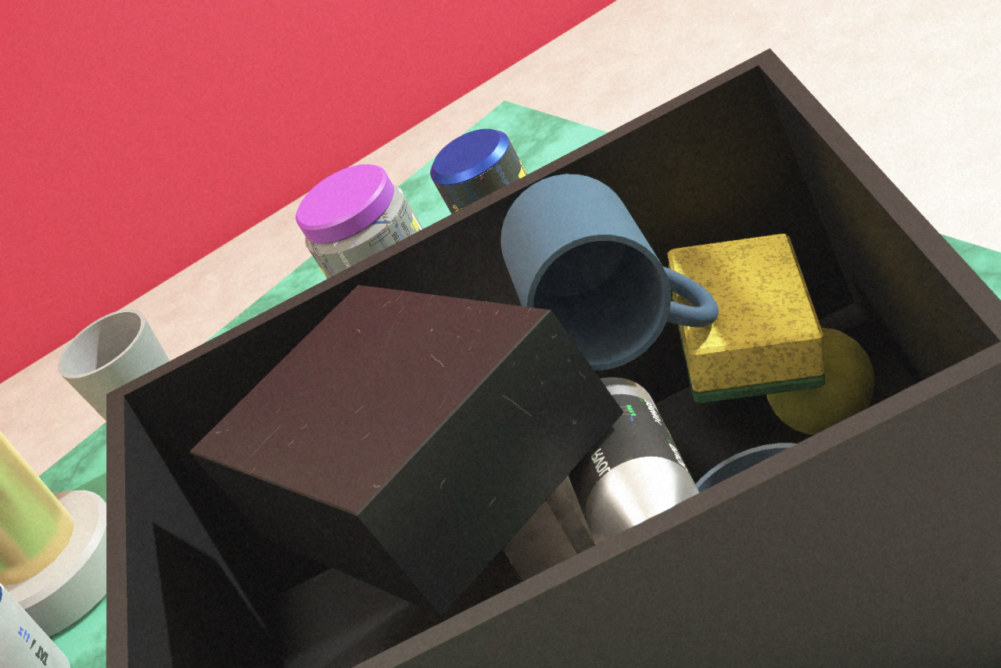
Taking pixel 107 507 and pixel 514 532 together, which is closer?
pixel 514 532

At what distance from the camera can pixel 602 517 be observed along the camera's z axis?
2.357 feet

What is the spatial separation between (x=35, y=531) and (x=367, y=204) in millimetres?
292

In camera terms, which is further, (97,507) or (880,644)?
(97,507)

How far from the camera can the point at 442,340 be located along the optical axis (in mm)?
754

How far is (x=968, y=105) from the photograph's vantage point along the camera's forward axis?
2658 mm

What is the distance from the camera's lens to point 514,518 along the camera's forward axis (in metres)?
0.72

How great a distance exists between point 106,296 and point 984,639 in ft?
9.47

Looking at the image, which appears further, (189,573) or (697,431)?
(697,431)

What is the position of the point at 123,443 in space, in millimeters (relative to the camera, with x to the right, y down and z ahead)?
(-193, 56, 847)

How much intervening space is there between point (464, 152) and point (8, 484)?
347mm

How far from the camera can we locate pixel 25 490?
102.9 cm

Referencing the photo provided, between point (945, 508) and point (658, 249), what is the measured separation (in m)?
0.29

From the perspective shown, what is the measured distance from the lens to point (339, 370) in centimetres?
79.4

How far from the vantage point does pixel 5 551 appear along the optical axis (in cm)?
102.8

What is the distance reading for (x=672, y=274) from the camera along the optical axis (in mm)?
840

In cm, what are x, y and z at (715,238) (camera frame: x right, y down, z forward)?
(11.9, -5.2, 90.8)
